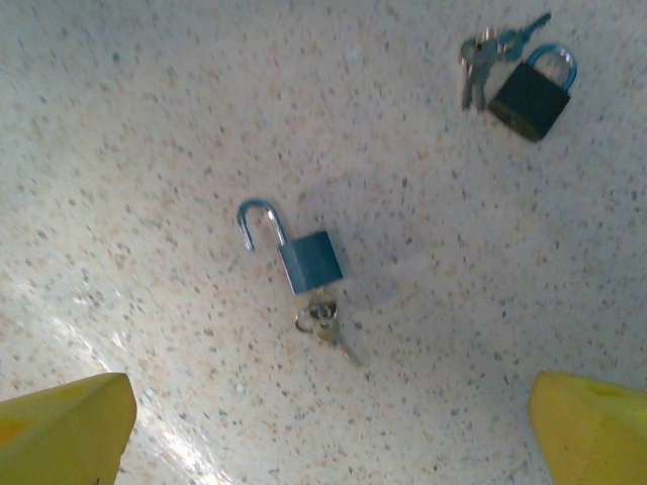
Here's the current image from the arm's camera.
<question>Drag the padlock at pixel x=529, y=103 horizontally toward the nearest side edge of the frame. Which of its sides is at the front, right or left?</question>
<answer>Right.</answer>
<question>If x were measured rightward from the left edge, which of the silver key at pixel x=479, y=56 and the image centre would have the higher x, the object or the centre?</question>
<answer>The object.</answer>
